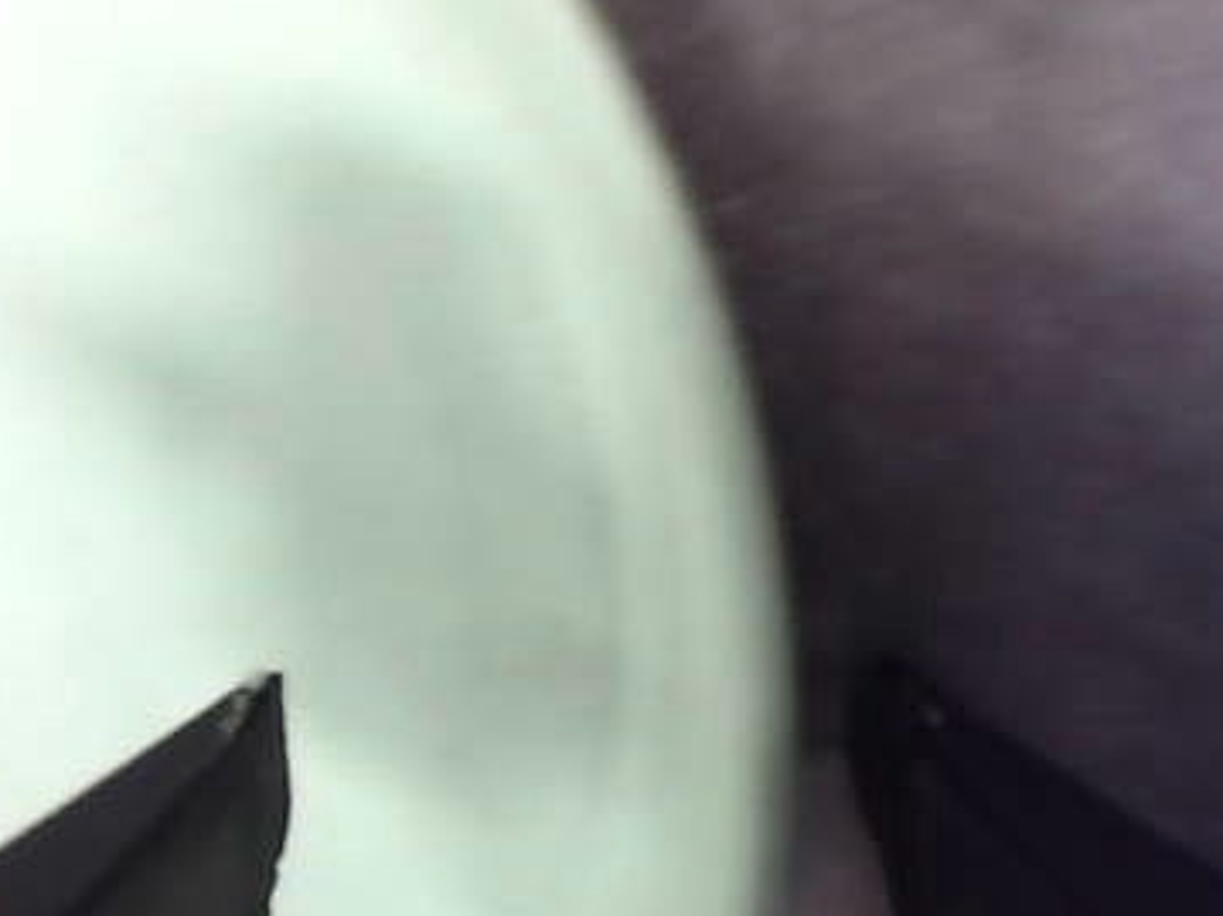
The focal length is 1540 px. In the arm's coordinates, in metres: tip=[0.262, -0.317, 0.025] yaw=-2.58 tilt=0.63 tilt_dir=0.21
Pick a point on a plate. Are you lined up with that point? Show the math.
Plate: at (90, 260)
Going straight down, the gripper lands at: (612, 703)
Gap right in the image ≈ -0.066 m
Gap up in the image ≈ 0.038 m
Image right, in the arm's axes = (cos(yaw), sin(yaw)) = (cos(-2.58), sin(-2.58)) = (-0.846, -0.533)
Image up, in the arm's axes = (-sin(yaw), cos(yaw)) = (0.533, -0.846)
Move = gap right · image right + gap up · image up = -0.066 · (-0.846, -0.533) + 0.038 · (0.533, -0.846) = (0.076, 0.003) m
New position = tip + move = (0.262, -0.317) + (0.076, 0.003) = (0.338, -0.314) m
Length of the move = √(0.076² + 0.003²) = 0.076 m
Lined up (within 0.02 m)? 0.076 ≥ 0.02, so no
